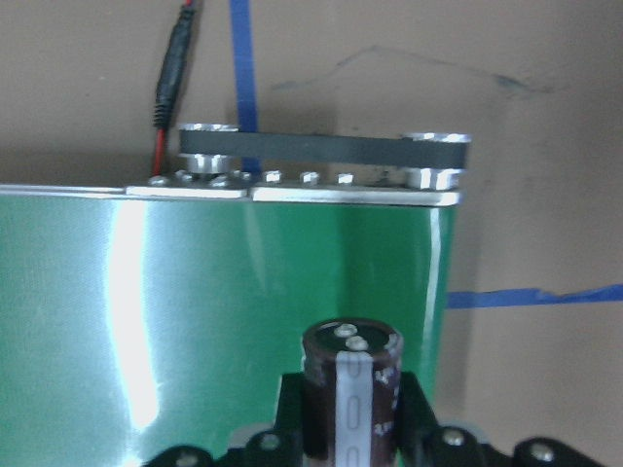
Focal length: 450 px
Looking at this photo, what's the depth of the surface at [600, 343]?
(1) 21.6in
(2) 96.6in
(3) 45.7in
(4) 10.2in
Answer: (4) 10.2in
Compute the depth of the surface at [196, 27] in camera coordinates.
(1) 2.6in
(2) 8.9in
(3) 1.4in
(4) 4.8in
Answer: (2) 8.9in
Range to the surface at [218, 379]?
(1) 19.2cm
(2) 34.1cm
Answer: (1) 19.2cm
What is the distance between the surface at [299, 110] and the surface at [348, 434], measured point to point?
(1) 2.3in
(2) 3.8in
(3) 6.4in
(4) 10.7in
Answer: (3) 6.4in
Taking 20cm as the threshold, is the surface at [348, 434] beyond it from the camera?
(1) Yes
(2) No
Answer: (2) No
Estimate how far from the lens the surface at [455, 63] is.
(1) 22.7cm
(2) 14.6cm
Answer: (1) 22.7cm
